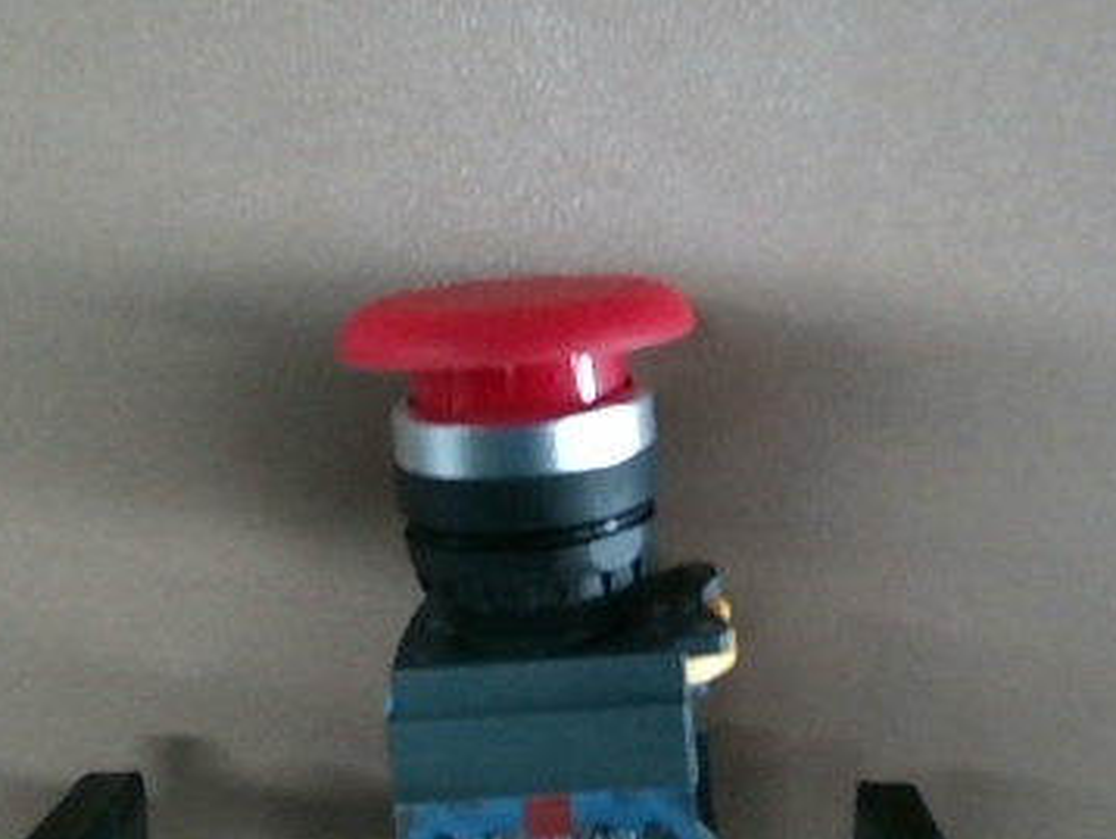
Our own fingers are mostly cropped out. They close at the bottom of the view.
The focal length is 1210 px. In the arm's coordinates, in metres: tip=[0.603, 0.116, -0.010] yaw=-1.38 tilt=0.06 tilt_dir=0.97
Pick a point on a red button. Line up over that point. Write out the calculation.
Red button: at (522, 372)
Spot straight below the gripper: (511, 812)
Offset right in the image ≈ 0.005 m
Offset up in the image ≈ 0.062 m
Image right, in the arm's axes = (cos(yaw), sin(yaw)) = (cos(-1.38), sin(-1.38)) = (0.190, -0.982)
Image up, in the arm's axes = (-sin(yaw), cos(yaw)) = (0.982, 0.190)
Move = offset right · image right + offset up · image up = 0.005 · (0.190, -0.982) + 0.062 · (0.982, 0.190) = (0.062, 0.007) m
Target = tip + move = (0.603, 0.116) + (0.062, 0.007) = (0.665, 0.123) m
Distance to move = √(0.062² + 0.007²) = 0.062 m
Lined up already (within 0.02 m)? 0.062 ≥ 0.02, so no
